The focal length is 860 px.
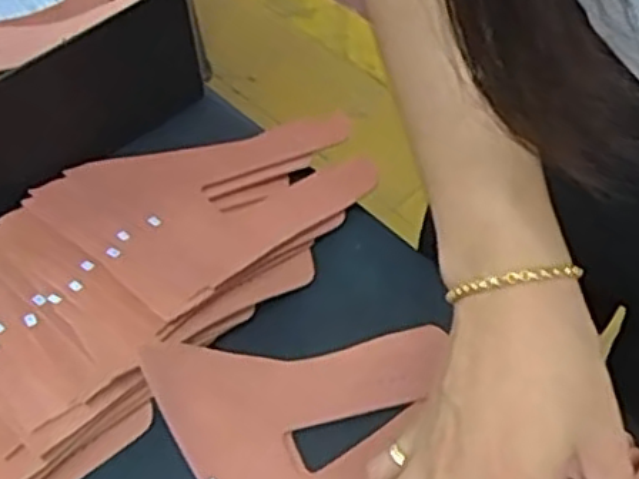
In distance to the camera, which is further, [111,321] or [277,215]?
[277,215]

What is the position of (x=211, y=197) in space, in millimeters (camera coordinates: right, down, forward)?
(-70, -28, 557)

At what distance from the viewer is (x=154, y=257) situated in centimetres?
52.1

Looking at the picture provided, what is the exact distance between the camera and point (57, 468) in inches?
18.82

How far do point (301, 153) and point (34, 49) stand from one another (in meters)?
0.204

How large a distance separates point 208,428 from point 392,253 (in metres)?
0.155

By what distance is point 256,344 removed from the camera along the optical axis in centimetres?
51.8

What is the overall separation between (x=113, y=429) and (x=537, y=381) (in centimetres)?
26.8

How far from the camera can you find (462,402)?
0.334 meters

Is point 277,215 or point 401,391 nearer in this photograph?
point 401,391

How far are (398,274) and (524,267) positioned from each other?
19.9 cm

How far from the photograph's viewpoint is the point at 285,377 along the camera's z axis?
1.656 feet

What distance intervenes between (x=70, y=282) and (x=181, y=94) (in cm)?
17.1

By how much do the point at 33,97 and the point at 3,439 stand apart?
0.660ft

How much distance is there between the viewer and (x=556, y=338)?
0.319m

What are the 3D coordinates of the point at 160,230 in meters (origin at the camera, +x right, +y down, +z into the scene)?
(-0.099, -0.007, 0.533)

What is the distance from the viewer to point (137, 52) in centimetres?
55.2

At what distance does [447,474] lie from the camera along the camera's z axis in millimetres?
330

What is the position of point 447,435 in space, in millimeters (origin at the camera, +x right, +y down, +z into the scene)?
(49, 74, 335)

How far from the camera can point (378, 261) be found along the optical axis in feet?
1.765
